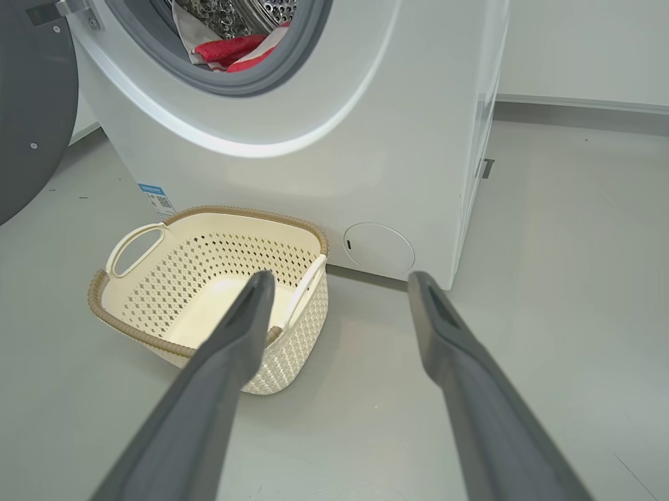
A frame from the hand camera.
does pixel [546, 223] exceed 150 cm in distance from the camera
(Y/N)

N

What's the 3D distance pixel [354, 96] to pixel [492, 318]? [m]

about 0.370 m

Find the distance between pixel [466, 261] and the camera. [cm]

about 60.9 cm

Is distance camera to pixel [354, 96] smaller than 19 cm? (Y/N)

N

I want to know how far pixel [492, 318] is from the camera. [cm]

about 51.7 cm

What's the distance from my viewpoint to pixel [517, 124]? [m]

about 0.948 m

